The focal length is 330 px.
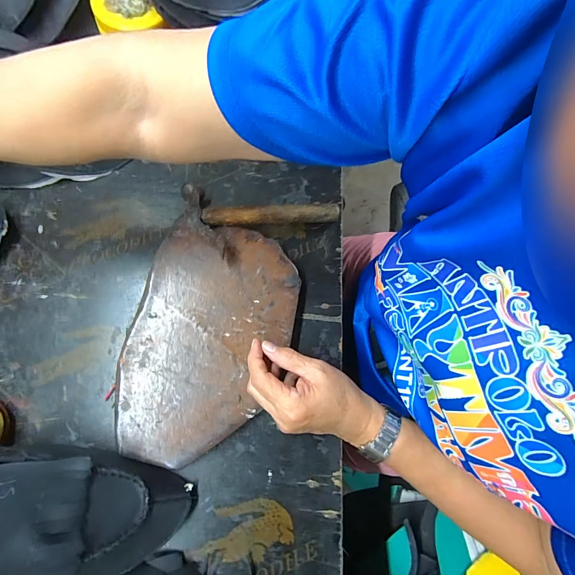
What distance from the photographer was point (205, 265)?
1.250 feet

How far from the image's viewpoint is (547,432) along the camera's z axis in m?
0.199

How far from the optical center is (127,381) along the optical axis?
12.94 inches

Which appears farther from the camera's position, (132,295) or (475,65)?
(132,295)

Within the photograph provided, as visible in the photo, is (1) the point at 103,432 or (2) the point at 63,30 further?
(2) the point at 63,30

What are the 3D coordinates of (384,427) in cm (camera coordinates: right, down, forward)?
(9.3, 13.7, 32.2)

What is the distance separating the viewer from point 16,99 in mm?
235

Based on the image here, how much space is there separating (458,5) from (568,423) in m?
0.216

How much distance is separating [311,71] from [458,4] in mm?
71

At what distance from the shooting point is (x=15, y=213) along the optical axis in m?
0.398

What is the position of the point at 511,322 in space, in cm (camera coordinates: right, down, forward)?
(13.8, 2.3, 21.7)

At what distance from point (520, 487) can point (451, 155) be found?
0.718 ft

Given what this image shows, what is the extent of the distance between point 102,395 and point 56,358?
68 millimetres

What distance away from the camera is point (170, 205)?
1.385ft

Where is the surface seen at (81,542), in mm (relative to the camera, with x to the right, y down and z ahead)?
(-159, 197, 229)

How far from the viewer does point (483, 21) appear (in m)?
0.153

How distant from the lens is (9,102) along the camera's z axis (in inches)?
9.25

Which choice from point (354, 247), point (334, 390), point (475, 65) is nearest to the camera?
point (475, 65)

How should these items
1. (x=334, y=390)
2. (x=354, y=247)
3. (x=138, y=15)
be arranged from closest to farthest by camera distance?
(x=334, y=390) < (x=138, y=15) < (x=354, y=247)

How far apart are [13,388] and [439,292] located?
43.6 centimetres

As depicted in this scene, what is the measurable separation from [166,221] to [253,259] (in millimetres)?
128

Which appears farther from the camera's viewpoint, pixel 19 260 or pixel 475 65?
pixel 19 260

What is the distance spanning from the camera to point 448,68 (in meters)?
0.166
